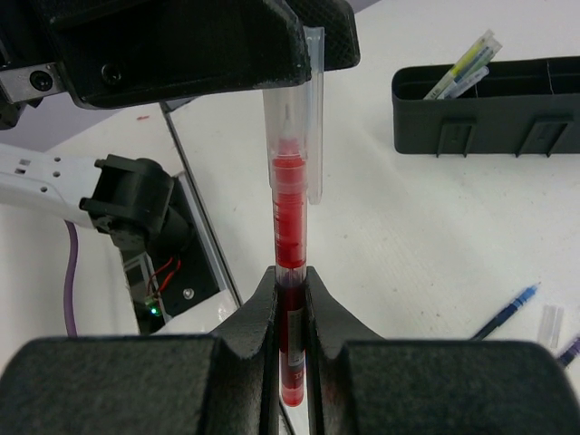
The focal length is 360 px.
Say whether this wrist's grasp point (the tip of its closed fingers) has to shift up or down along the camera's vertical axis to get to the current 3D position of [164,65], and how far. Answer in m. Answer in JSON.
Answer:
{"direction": "up", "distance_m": 0.059}

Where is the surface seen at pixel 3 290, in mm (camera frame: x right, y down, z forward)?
(-431, 99, 517)

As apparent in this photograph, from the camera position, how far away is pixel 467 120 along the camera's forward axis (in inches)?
15.32

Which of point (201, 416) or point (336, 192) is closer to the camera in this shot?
point (201, 416)

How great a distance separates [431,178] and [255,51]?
1.336ft

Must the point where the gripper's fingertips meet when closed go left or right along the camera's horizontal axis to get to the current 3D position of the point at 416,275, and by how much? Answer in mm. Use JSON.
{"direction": "right", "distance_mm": 134}

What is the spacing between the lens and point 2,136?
1.853ft

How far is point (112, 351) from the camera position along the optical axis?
33mm

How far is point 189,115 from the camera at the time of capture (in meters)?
0.591

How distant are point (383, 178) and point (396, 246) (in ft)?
0.310

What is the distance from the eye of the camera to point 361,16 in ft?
1.963

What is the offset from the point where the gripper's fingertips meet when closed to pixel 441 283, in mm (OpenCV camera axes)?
(159, 48, 238)

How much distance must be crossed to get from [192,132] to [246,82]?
1.733ft

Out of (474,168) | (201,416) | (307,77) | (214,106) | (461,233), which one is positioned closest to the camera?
(201,416)

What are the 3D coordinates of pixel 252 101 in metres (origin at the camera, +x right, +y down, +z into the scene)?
(-0.072, -0.196, 0.571)

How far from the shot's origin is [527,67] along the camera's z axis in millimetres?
372

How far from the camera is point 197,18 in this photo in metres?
0.082

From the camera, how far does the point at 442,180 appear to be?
438mm

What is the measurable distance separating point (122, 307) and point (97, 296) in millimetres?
46

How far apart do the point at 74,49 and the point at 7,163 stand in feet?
1.018

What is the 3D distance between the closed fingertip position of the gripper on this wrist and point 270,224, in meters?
0.321

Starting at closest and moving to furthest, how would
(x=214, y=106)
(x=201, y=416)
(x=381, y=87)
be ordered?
1. (x=201, y=416)
2. (x=381, y=87)
3. (x=214, y=106)

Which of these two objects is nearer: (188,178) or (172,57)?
(172,57)

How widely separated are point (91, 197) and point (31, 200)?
0.056 m

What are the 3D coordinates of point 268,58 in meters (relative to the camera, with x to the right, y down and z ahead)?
(-0.006, -0.035, 0.076)

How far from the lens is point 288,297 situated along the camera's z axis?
115 millimetres

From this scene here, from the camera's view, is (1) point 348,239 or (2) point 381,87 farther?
(2) point 381,87
